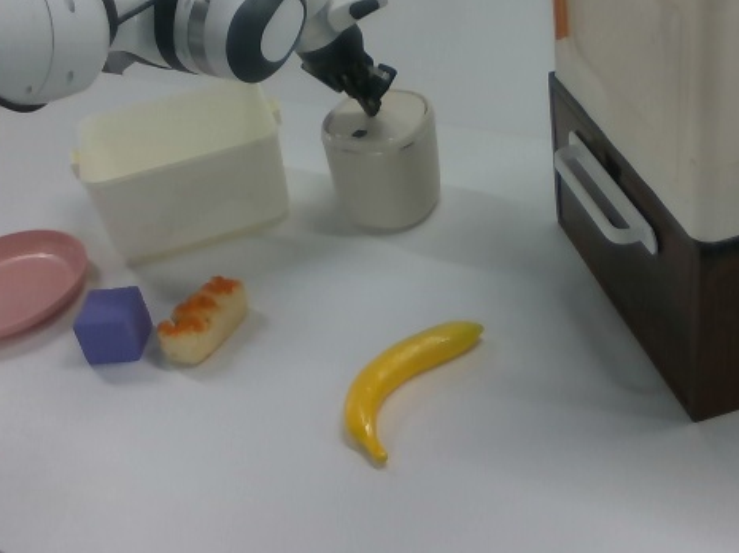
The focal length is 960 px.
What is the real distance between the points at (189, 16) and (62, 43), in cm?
21.9
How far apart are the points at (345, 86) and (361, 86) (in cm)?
2.1
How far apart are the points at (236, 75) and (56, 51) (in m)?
0.23
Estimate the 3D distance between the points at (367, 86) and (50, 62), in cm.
50.5
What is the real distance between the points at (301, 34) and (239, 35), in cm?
12.5
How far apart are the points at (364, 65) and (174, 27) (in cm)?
24.8
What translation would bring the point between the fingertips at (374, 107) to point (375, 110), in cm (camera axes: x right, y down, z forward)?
0.3, 0.5, -1.5
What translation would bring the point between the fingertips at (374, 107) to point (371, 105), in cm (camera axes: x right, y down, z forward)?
-0.3, -0.1, -2.1
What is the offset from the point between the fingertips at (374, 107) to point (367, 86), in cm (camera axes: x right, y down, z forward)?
-0.6, -2.2, -4.6
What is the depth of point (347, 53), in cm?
105.5
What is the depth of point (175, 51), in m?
0.92
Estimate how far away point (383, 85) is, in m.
1.09
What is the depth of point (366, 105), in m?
1.17
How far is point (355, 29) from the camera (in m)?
1.06
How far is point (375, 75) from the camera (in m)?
1.09
